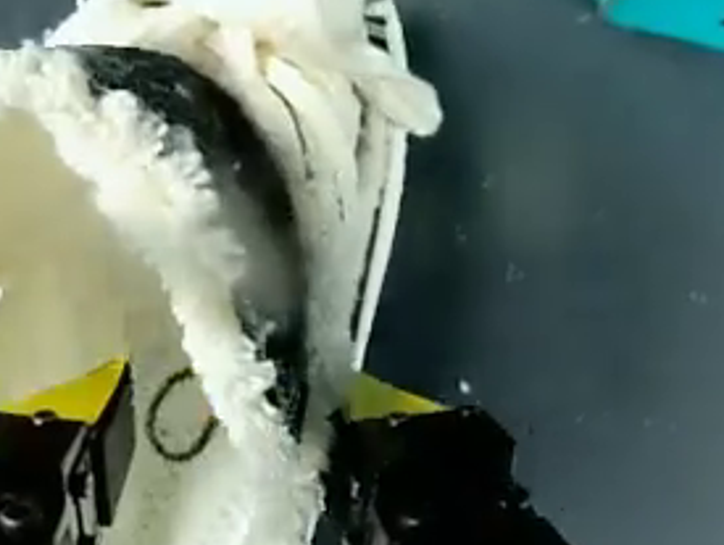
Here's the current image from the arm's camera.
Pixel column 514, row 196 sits 19.1 centimetres from the camera.
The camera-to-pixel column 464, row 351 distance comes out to 19.2 centimetres.
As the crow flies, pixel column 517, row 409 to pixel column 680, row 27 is 16.2 centimetres.
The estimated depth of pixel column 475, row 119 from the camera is 18.6 centimetres.
